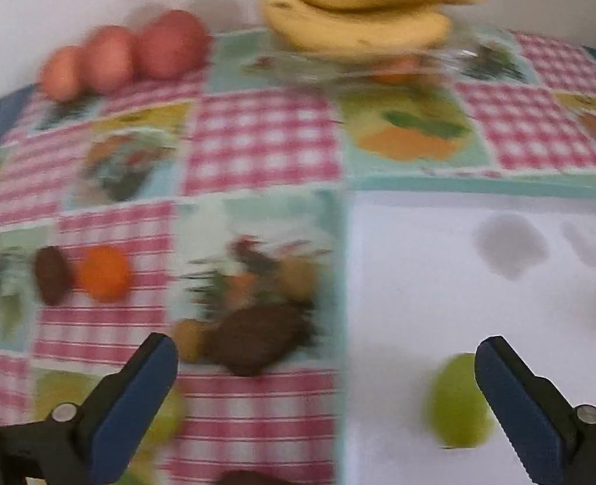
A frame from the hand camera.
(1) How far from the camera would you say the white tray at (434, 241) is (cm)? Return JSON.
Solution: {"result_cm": 21.9}
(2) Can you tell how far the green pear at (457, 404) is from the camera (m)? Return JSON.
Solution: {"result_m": 0.143}
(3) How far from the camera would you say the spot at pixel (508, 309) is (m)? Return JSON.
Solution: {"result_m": 0.192}
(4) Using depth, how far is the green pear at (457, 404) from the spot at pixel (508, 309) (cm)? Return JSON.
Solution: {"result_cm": 8.3}
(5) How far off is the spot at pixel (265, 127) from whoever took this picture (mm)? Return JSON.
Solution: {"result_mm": 279}
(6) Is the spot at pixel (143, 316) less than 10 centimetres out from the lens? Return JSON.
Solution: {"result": false}
